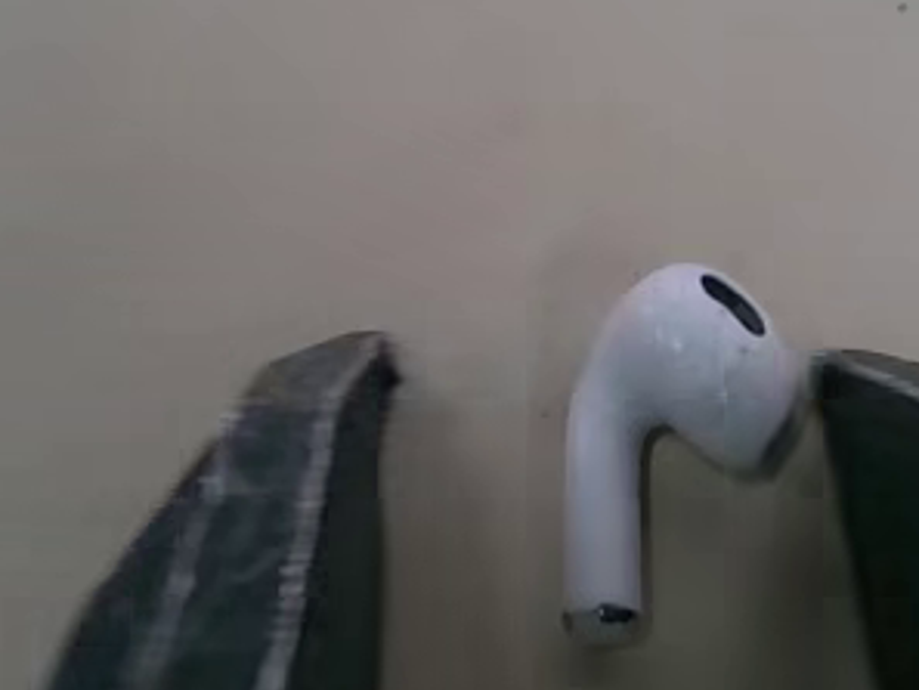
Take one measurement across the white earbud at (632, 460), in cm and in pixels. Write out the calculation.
Physical span ≈ 2.4 cm
Endpoints: (564, 542), (760, 311)
Span in the image = √((760 - 564)² + (542 - 311)²) = 303 px
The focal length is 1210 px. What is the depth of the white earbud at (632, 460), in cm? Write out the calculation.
Distance from the camera = focal length · physical span / span in the image = 1210 · 2.4 / 303 = 9.6 cm
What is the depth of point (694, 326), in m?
0.09
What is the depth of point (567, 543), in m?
0.10
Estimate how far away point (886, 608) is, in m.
0.08
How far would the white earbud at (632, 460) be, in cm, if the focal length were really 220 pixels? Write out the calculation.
Distance from the camera = focal length · physical span / span in the image = 220 · 2.4 / 303 = 1.7 cm
